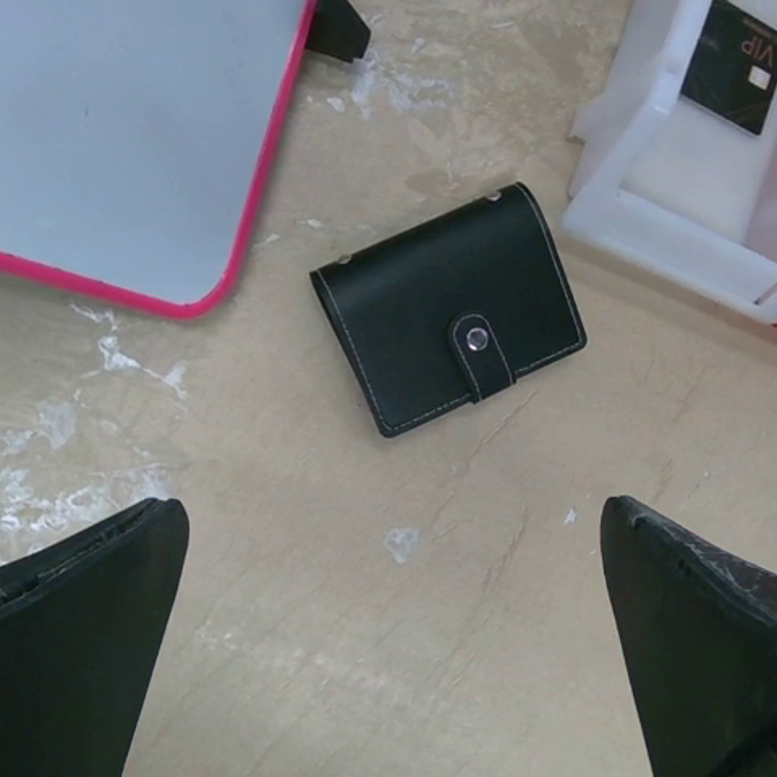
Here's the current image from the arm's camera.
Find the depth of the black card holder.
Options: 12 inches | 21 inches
12 inches
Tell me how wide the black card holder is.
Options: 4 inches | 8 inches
4 inches
